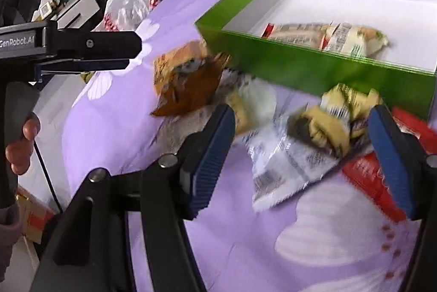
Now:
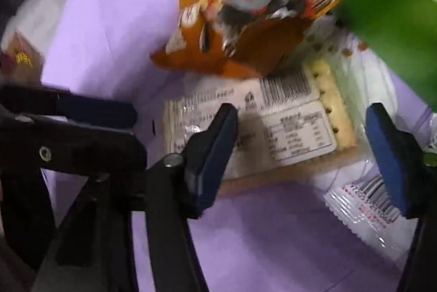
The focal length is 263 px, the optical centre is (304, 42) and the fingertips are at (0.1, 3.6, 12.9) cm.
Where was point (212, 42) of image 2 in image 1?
[178, 96]
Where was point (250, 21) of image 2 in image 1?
[190, 75]
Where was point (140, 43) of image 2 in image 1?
[139, 118]
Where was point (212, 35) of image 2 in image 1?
[177, 93]
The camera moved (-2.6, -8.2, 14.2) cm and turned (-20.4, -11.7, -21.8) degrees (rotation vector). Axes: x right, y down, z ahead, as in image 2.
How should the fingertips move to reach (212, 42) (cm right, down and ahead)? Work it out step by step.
Same point in image 1: (178, 96)
Lens distortion: noticeable, but triangulation still works here
Without the rotation = (178, 96) rotated by (20.4, 11.7, 21.8) degrees = (244, -36)
Shift in y = -36 - 42 = -78 px
Pixels from centre = -36 - 42 = -78 px
Depth = (focal length * move down - pixels from centre * move ahead) / shift = (263 * (-8.2) - (-78) * 14.2) / (-78) = (-2156.6 - (-1107.6)) / (-78) = -1049 / (-78) = 13.4 cm
Right of the camera ≈ -5.0 cm
Down from the camera ≈ 0.0 cm
Offset = (right, down, depth) - fingertips = (-5.0, 0.0, 13.4) - (0.1, 3.6, 12.9) = (-5.1, -3.6, 0.5) cm
Between the fingers? no
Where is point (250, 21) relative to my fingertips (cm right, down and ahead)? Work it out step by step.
Same point in image 1: (190, 75)
Lens distortion: noticeable, but triangulation still works here
Without the rotation = (190, 75) rotated by (20.4, 11.7, 21.8) degrees = (259, -52)
Shift in y = -52 - 21 = -73 px
Pixels from centre = -52 - 42 = -94 px
Depth = (focal length * move down - pixels from centre * move ahead) / shift = (263 * (-8.2) - (-94) * 14.2) / (-73) = (-2156.6 - (-1334.8)) / (-73) = -821.8 / (-73) = 11.3 cm
Right of the camera = (x - centre x) * depth / focal length = (250 - 304) * 11.3 / 263 = -2.3 cm
Down from the camera = (y - centre y) * depth / focal length = (21 - 42) * 11.3 / 263 = -0.9 cm
Offset = (right, down, depth) - fingertips = (-2.3, -0.9, 11.3) - (0.1, 3.6, 12.9) = (-2.4, -4.5, -1.6) cm
Between the fingers? no
